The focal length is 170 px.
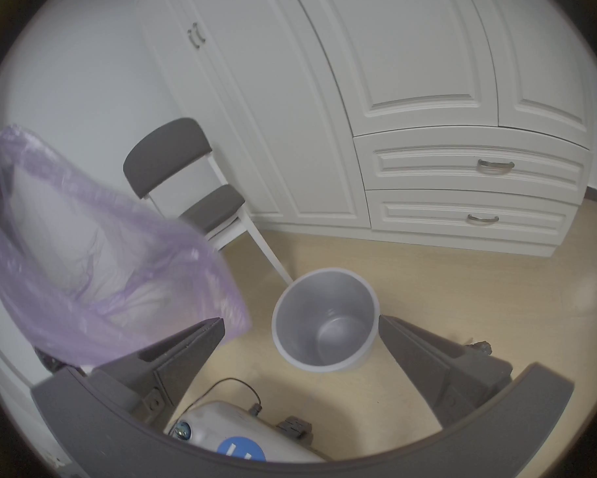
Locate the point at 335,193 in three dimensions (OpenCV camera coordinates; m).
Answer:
(0.141, -0.172, 0.624)

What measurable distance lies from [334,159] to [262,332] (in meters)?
0.675

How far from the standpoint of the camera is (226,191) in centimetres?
55.4

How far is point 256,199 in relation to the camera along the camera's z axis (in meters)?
0.909

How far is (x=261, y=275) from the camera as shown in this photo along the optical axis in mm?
832

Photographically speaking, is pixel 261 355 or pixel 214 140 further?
pixel 214 140

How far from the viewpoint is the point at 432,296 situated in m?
0.440

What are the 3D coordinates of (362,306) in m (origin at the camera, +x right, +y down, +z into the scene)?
(0.157, 0.164, 0.385)

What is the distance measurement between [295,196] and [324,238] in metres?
0.258

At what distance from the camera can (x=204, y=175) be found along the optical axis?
101.7 cm

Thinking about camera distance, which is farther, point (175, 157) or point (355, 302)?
point (175, 157)

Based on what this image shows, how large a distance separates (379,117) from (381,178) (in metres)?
0.184

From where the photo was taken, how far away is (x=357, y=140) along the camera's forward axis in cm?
43.2

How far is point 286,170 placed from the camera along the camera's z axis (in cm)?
65.7

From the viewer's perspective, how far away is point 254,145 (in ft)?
2.080

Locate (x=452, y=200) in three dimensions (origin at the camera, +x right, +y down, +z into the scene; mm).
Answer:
(465, -113, 395)

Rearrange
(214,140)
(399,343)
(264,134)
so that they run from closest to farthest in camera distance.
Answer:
1. (399,343)
2. (264,134)
3. (214,140)

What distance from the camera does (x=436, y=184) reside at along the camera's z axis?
0.392 m

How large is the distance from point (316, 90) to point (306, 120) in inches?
3.92

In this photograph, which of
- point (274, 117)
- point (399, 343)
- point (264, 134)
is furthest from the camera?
point (264, 134)

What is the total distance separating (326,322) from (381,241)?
408 millimetres

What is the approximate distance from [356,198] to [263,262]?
1.874 feet

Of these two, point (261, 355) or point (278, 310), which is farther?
point (261, 355)
